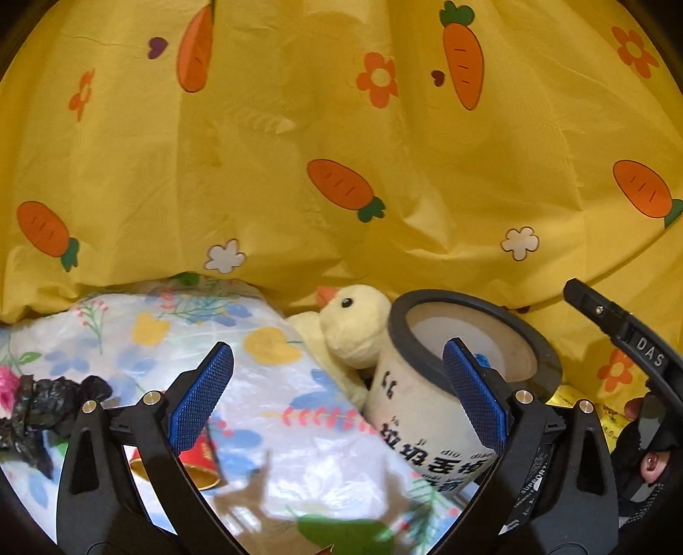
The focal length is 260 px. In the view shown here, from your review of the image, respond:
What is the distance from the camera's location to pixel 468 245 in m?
0.391

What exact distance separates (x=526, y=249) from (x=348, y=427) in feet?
1.173

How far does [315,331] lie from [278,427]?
0.199m

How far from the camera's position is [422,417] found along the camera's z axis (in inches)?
7.61

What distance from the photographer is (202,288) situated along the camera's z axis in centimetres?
40.4

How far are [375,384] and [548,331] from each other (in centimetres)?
34.1

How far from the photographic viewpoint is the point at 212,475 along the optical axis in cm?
15.9

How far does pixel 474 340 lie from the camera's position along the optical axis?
0.345 m

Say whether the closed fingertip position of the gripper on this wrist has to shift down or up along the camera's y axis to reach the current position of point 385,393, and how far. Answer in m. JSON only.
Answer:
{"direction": "down", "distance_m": 0.087}

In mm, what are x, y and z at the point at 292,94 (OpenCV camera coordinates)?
(-77, -299, 359)

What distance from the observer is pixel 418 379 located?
19.5 cm

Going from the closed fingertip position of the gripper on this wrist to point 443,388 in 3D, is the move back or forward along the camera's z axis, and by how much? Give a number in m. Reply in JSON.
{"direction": "forward", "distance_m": 0.044}

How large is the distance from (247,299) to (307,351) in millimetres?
145

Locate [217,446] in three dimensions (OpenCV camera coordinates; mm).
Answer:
(-118, 171, 191)

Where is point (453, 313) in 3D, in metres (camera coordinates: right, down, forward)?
(0.167, 0.060, 0.349)

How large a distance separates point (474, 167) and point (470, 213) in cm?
7.9

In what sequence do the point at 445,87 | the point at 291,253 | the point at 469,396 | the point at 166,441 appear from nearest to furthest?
the point at 166,441 < the point at 469,396 < the point at 445,87 < the point at 291,253

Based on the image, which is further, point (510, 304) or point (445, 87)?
point (510, 304)

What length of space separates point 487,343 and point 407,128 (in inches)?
13.84

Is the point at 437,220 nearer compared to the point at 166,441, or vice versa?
the point at 166,441

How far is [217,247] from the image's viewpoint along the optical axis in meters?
0.343

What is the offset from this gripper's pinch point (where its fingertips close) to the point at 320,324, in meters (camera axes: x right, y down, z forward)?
(-0.029, 0.052, 0.294)

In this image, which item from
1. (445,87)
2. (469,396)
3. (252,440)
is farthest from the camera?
(445,87)

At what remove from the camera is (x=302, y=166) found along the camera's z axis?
17.34 inches

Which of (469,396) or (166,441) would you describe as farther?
(469,396)

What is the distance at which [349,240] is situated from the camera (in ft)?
1.758

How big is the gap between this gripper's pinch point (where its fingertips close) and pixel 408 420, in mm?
142
